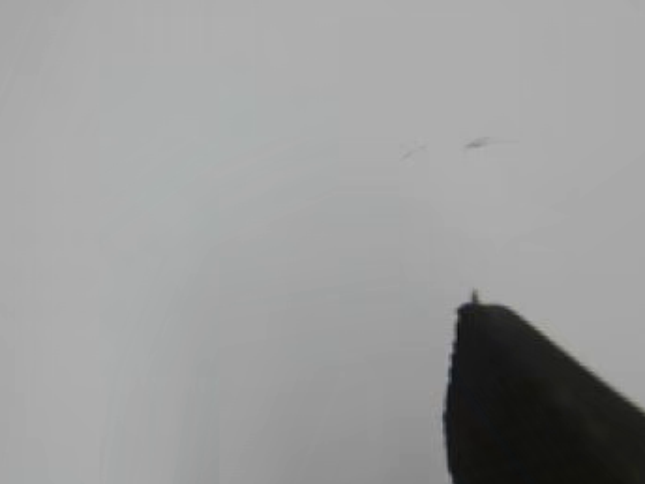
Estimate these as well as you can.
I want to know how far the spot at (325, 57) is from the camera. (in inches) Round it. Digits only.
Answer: 16
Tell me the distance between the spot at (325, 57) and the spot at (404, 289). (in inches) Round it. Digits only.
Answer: 5
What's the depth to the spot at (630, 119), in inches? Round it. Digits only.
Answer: 16
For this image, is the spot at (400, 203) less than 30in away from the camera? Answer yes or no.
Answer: yes
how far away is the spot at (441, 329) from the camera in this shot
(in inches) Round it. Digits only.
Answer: 14
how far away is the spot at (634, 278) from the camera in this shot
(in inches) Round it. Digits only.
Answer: 14
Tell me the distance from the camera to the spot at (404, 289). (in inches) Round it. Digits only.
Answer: 14
